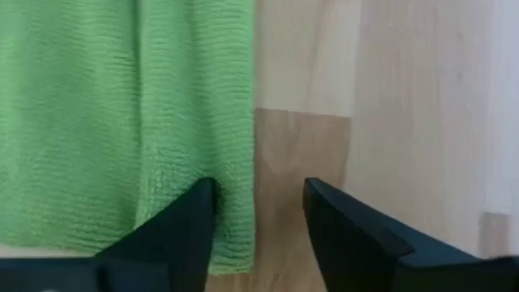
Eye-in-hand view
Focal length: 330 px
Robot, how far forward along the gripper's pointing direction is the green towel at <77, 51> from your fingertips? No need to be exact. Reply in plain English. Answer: Only counting the approach direction, the green towel is forward of the fingertip plane by 3 cm.
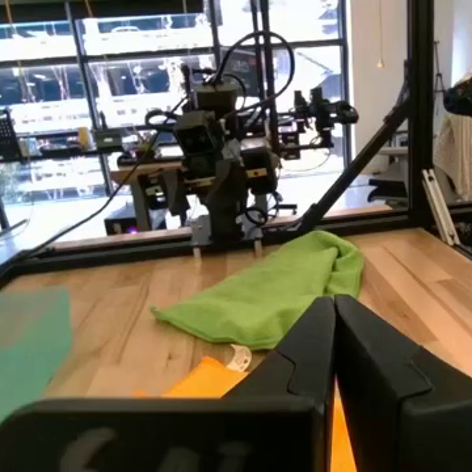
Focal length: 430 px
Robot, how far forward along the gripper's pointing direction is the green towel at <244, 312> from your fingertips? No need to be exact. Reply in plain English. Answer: Only counting the approach direction, the green towel at <244, 312> is forward of the fingertip plane by 33 cm.
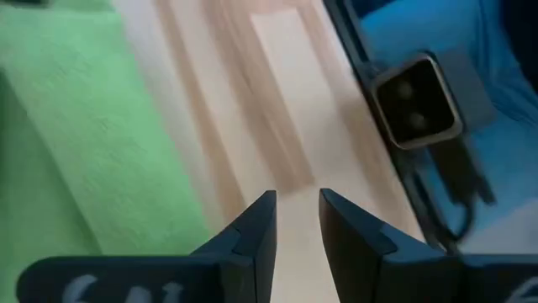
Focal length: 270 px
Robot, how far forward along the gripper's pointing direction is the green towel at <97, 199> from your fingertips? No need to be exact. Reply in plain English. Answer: Only counting the approach direction, the green towel is forward of the fingertip plane by 2 cm.
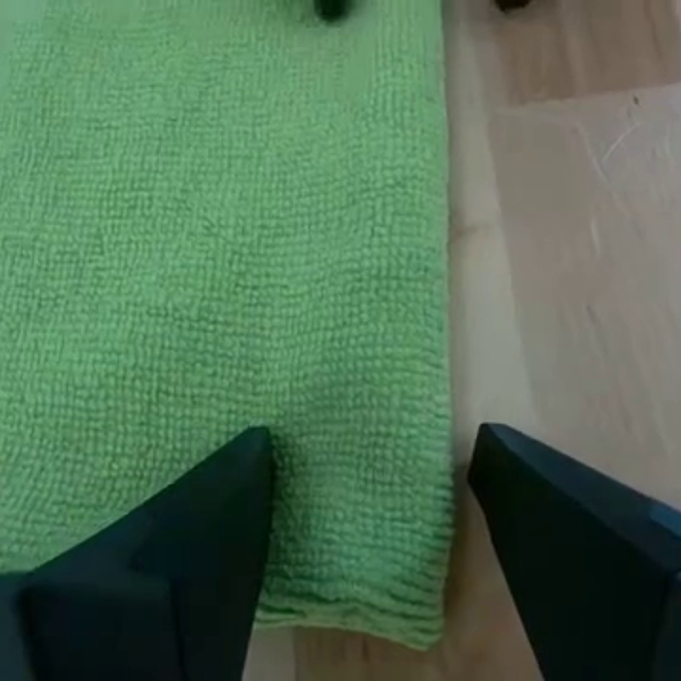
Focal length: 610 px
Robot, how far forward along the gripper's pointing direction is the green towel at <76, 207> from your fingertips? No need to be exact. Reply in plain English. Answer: Only counting the approach direction, the green towel is forward of the fingertip plane by 3 cm.
